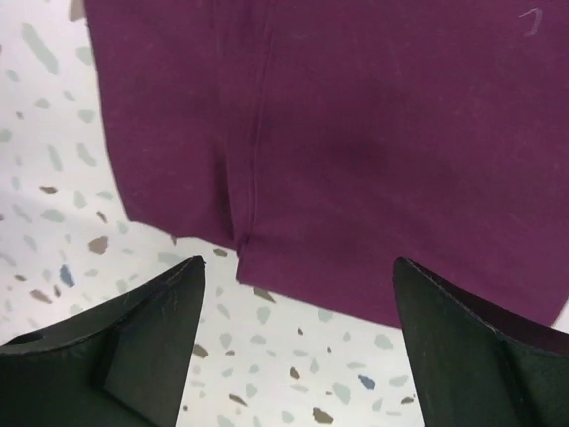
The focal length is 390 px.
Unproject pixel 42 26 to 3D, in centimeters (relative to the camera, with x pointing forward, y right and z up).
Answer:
(23.8, -14.4, 11.1)

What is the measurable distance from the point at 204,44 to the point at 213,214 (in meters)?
0.093

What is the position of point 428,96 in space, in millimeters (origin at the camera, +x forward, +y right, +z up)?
(174, 65, 53)

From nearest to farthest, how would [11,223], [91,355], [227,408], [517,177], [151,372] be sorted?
[91,355], [151,372], [517,177], [11,223], [227,408]

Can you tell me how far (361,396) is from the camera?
295mm

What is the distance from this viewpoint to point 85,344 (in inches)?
2.73

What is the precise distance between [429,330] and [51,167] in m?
0.278

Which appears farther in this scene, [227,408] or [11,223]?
[227,408]

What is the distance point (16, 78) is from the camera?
25.8cm

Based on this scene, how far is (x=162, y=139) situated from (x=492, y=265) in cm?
19.6

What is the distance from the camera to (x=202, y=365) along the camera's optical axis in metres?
0.328

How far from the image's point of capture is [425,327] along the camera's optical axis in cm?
10.8

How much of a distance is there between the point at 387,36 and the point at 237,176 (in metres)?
0.098

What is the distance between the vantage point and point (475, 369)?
3.03 inches

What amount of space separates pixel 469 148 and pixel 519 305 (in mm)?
101

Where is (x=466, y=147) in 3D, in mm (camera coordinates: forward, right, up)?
(180, 86, 31)

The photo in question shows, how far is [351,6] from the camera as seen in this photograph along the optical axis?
0.165 metres

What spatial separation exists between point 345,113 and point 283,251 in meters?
0.086

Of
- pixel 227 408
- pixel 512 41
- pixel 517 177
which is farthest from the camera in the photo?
pixel 227 408

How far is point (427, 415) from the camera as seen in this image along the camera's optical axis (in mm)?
107

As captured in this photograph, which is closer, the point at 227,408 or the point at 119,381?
the point at 119,381

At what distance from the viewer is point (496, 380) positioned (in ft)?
0.225

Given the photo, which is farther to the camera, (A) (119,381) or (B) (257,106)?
(B) (257,106)
